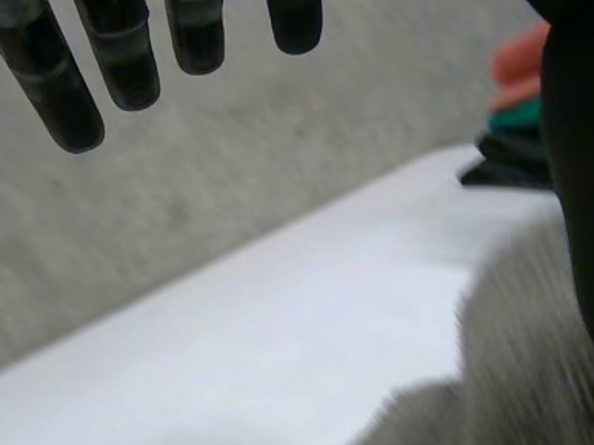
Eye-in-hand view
(1) I need to know: is the spot at <100, 438> nearer the camera than the spot at <220, 94> is?
Solution: yes
(2) I need to know: is the spot at <327, 291> nearer the camera than the spot at <137, 407> is?
Solution: no
(3) The spot at <223, 242> is how far from the camera, in meters?
Solution: 0.741
(4) Can you measure the spot at <271, 128> to the spot at <327, 291>, in meters?
Solution: 0.336
(5) From the camera, how far is the spot at <259, 140>, in meters?
Solution: 0.769
